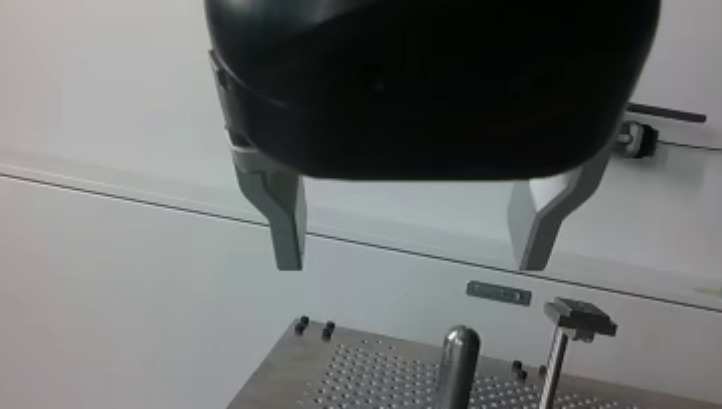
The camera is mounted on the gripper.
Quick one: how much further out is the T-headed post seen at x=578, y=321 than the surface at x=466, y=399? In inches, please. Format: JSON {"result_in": 10.3}
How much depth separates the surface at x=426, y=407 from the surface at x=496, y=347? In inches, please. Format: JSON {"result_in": 24.5}
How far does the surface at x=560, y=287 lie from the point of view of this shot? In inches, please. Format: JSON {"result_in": 43.7}
